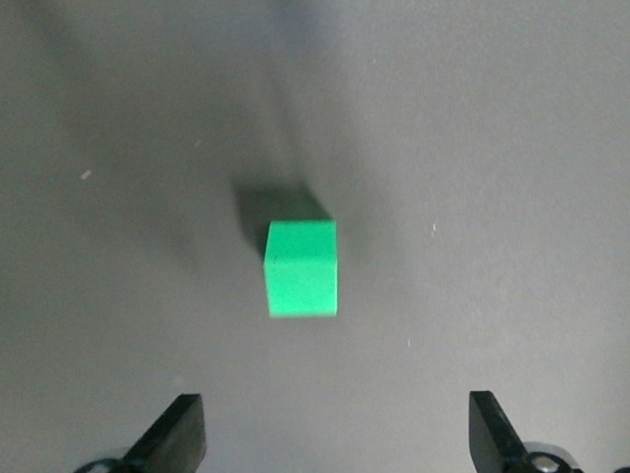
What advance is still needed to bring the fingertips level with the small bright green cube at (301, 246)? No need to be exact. The along-axis distance from the fingertips to the small bright green cube at (301, 246) works out to 7 centimetres.
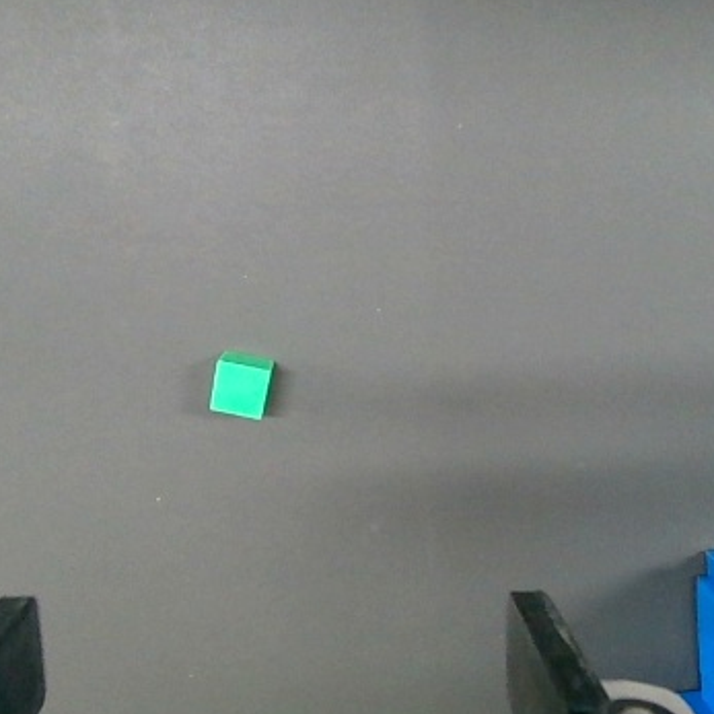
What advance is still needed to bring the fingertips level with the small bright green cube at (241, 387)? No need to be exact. The along-axis distance from the fingertips to the small bright green cube at (241, 387) works out to 40 centimetres.
